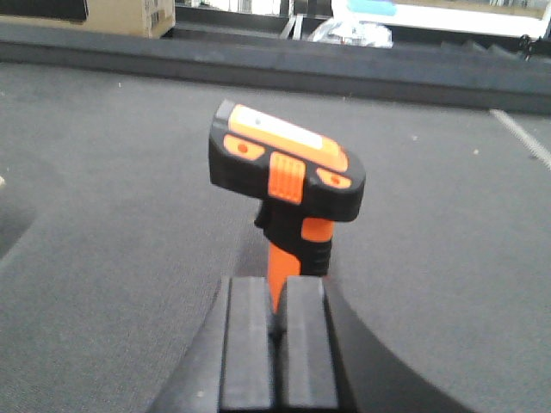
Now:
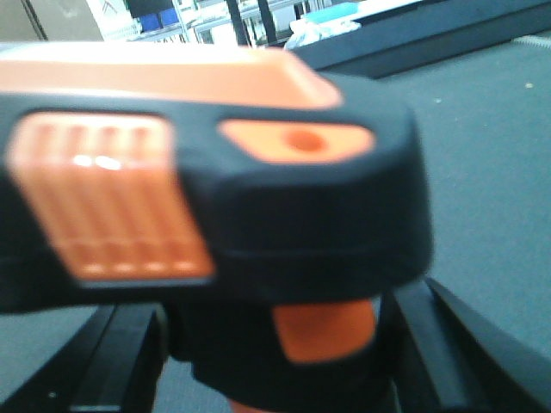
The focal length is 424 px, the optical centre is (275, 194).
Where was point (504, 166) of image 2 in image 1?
[430, 199]
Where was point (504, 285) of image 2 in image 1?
[394, 259]
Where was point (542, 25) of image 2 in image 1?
[514, 107]
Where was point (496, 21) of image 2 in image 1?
[483, 92]
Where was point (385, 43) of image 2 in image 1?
[398, 76]
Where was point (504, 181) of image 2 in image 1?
[424, 207]
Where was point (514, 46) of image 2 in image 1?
[487, 115]
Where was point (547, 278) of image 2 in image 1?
[417, 263]
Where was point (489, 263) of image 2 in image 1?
[392, 247]
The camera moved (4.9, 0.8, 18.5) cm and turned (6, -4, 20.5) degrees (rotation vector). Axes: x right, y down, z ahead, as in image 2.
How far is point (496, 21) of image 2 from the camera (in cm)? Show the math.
Match in image 1: (483, 92)
Lens distortion: small
Without the rotation = (483, 92) rotated by (-6, 4, -20.5) degrees = (472, 63)
Parallax in y = 63 − 21 = 42 px
Pixels from centre = 63 − 194 = -131 px
Depth = (focal length × move down − pixels from centre × move ahead) ÷ parallax = (424 × 0.8 − (-131) × 18.5) ÷ 42 = (339.2 − (-2423.5)) ÷ 42 = 2762.7 ÷ 42 = 65.8 cm
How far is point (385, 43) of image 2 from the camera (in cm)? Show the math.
Match in image 1: (398, 76)
Lens distortion: small
Without the rotation = (398, 76) rotated by (-6, 4, -20.5) degrees = (385, 80)
Parallax in y = 80 − 43 = 37 px
Pixels from centre = 80 − 194 = -114 px
Depth = (focal length × move down − pixels from centre × move ahead) ÷ parallax = (424 × 0.8 − (-114) × 18.5) ÷ 37 = (339.2 − (-2109)) ÷ 37 = 2448.2 ÷ 37 = 66.2 cm
